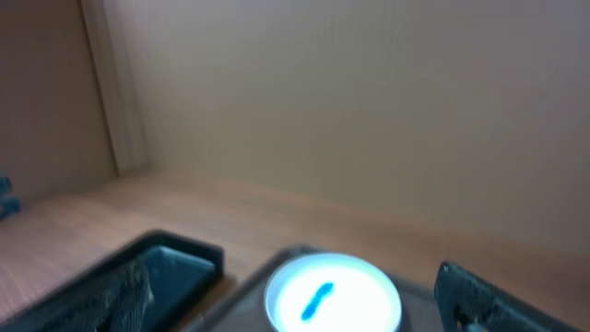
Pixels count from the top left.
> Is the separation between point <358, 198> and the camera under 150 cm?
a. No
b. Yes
b.
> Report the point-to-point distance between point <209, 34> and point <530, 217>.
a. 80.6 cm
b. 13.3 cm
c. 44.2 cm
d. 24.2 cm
a.
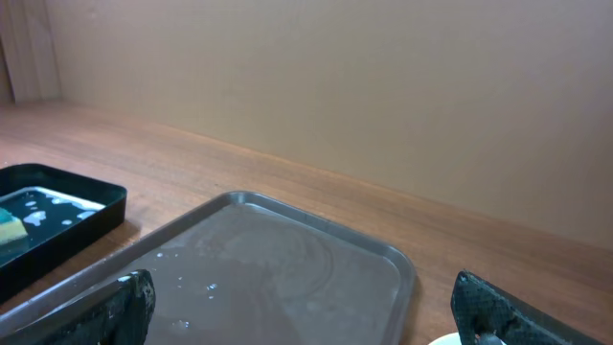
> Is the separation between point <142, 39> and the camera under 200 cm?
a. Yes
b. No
a.
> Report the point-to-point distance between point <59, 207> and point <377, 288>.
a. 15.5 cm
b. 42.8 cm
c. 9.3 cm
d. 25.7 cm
b.
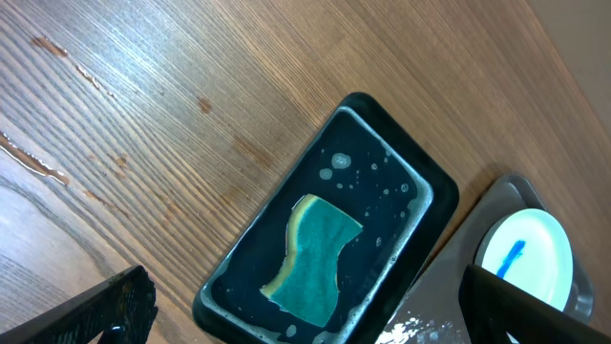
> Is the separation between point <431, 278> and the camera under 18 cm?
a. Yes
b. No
b.
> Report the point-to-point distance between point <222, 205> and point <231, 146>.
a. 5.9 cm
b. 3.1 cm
a.
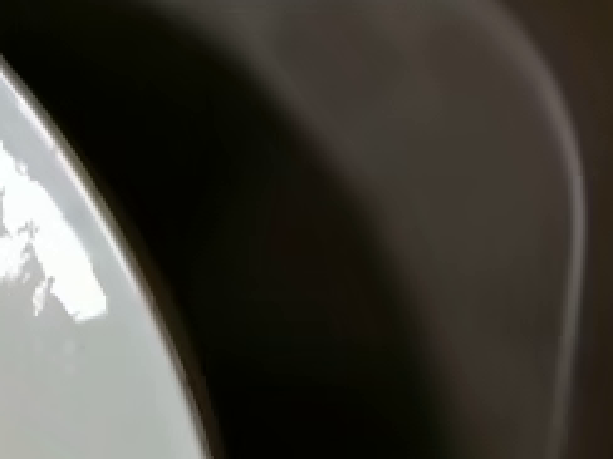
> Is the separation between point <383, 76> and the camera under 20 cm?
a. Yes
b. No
a.
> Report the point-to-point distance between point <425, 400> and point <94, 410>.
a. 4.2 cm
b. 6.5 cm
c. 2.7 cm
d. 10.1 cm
a.
